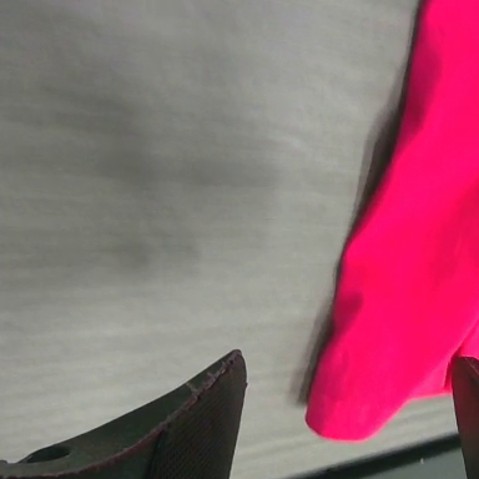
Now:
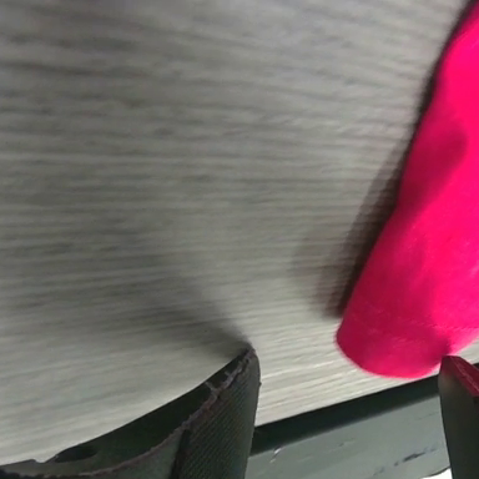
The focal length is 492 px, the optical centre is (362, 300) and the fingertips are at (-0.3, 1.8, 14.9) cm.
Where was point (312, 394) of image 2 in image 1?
[299, 460]
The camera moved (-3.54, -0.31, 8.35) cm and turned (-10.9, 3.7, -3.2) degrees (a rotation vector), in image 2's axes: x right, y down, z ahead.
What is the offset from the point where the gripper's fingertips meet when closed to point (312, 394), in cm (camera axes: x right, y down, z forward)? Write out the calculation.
Same point in image 1: (299, 460)
Lens distortion: small
Corrected for the turn = (299, 460) rotated by (10.9, -3.7, 3.2) degrees = (264, 358)
Parallax in x = 264 - 312 = -48 px
Pixels from centre = 264 - 362 = -98 px
Depth = (focal length · move right - pixels from centre · move ahead) / parallax = (492 · (-3.54) - (-98) · 8.35) / (-48) = (-1741.68 - (-818.3)) / (-48) = -923.38 / (-48) = 19.2 cm
Right of the camera = (x - centre x) · depth / focal length = (312 - 362) · 19.2 / 492 = -2.0 cm
Down from the camera = (y - centre y) · depth / focal length = (394 - 300) · 19.2 / 492 = 3.7 cm
Offset = (right, down, depth) - fingertips = (-2.0, 3.7, 19.2) - (-0.3, 1.8, 14.9) = (-1.7, 1.9, 4.3) cm
Between the fingers? no
